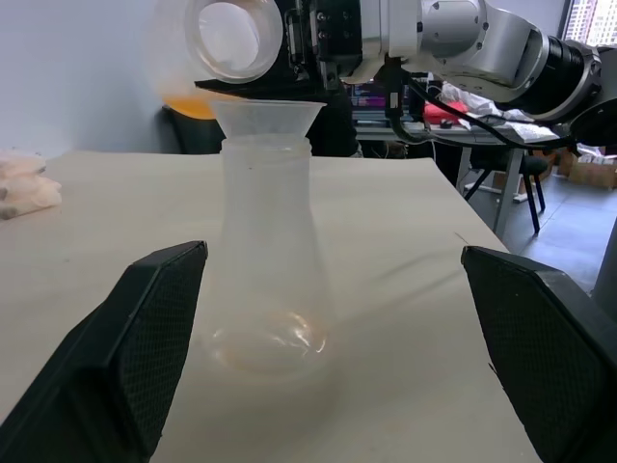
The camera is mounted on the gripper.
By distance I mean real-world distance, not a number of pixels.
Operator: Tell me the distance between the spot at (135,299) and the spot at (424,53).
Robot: Around 25.5 cm
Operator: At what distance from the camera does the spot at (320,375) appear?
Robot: Around 22.2 cm
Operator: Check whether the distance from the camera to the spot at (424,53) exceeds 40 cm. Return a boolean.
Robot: False
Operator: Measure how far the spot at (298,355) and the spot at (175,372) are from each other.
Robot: Around 16.7 cm
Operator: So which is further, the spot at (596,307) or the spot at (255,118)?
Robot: The spot at (255,118)
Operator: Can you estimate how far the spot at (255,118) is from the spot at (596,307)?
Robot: Around 15.0 cm
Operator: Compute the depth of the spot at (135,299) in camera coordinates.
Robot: Around 6.5 cm
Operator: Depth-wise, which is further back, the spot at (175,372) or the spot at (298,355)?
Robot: The spot at (298,355)
